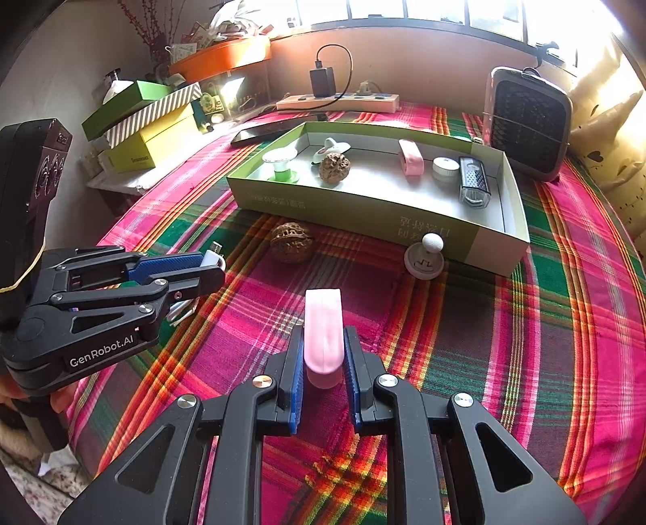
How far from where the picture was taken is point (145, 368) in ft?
0.439

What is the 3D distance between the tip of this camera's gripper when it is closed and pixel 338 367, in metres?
0.031

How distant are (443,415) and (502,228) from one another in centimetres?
17.2

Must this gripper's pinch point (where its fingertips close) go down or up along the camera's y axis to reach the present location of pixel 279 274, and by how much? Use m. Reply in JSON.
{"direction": "up", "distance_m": 0.034}

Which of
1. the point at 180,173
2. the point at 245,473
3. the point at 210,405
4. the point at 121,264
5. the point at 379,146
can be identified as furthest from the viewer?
the point at 180,173

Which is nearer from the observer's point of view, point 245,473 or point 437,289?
point 245,473

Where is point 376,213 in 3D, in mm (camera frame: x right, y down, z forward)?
(36, -38, 158)

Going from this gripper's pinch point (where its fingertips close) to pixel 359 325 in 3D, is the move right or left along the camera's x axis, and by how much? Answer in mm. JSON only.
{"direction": "right", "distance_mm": 21}

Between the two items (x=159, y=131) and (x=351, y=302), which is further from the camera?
(x=159, y=131)

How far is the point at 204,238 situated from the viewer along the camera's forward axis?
0.693 ft

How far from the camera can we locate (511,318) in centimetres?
12.2

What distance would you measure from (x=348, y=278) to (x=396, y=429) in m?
0.111

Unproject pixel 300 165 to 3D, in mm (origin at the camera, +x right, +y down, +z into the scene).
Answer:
(-24, -119, 265)

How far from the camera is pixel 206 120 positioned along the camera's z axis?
0.549 meters

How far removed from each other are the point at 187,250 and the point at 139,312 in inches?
5.14

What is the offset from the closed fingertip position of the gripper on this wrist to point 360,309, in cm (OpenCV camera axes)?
(2.2, -1.4, 1.6)

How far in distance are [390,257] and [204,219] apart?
0.185 metres

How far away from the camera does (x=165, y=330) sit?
153mm

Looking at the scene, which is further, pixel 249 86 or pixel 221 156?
pixel 249 86

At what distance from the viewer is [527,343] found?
0.359 ft

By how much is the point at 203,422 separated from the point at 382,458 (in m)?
0.083

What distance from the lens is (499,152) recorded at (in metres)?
0.188

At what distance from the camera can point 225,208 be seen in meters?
0.236

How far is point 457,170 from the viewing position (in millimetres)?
197

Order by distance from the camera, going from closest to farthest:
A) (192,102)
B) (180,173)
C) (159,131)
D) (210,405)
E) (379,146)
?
(210,405)
(379,146)
(180,173)
(159,131)
(192,102)

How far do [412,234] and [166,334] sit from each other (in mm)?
187

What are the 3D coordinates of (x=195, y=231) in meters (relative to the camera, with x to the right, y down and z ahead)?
(-0.124, -0.039, 0.221)
